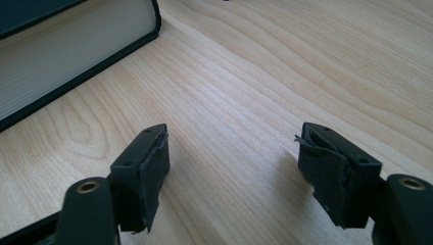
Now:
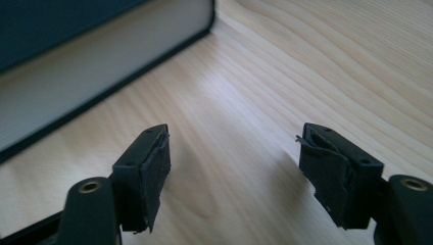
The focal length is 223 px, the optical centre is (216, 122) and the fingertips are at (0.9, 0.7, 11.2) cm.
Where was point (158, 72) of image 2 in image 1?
[103, 77]
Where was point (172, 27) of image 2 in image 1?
[114, 30]
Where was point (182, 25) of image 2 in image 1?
[125, 28]
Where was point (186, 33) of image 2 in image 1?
[131, 36]
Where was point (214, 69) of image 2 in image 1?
[160, 71]
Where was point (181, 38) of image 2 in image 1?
[127, 42]
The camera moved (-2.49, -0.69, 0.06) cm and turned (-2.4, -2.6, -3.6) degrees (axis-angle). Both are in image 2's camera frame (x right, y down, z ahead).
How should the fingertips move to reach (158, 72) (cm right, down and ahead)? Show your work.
In image 1: (103, 77)
Lens distortion: small
Corrected for the turn = (103, 77) rotated by (2.4, 2.6, 3.6) degrees = (118, 62)
Parallax in x = 118 - 158 = -40 px
Pixels from centre = 118 - 216 = -98 px
Depth = (focal length * move right - pixels from centre * move ahead) / parallax = (223 * (-2.49) - (-98) * 0.06) / (-40) = (-555.27 - (-5.88)) / (-40) = -549.39 / (-40) = 13.7 cm
Right of the camera = (x - centre x) * depth / focal length = (158 - 216) * 13.7 / 223 = -3.6 cm
Down from the camera = (y - centre y) * depth / focal length = (72 - 122) * 13.7 / 223 = -3.1 cm
Offset = (right, down, depth) - fingertips = (-3.6, -3.1, 13.7) - (0.9, 0.7, 11.2) = (-4.5, -3.8, 2.5) cm
Between the fingers? no
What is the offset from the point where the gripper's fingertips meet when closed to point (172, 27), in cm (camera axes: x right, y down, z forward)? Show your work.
In image 1: (114, 30)
Lens distortion: small
Corrected for the turn = (114, 30) rotated by (2.4, 2.6, 3.6) degrees = (130, 15)
Parallax in x = 130 - 172 = -42 px
Pixels from centre = 130 - 216 = -86 px
Depth = (focal length * move right - pixels from centre * move ahead) / parallax = (223 * (-2.49) - (-86) * 0.06) / (-42) = (-555.27 - (-5.16)) / (-42) = -550.11 / (-42) = 13.1 cm
Right of the camera = (x - centre x) * depth / focal length = (172 - 216) * 13.1 / 223 = -2.6 cm
Down from the camera = (y - centre y) * depth / focal length = (27 - 122) * 13.1 / 223 = -5.6 cm
Offset = (right, down, depth) - fingertips = (-2.6, -5.6, 13.1) - (0.9, 0.7, 11.2) = (-3.5, -6.3, 1.9) cm
Between the fingers? no
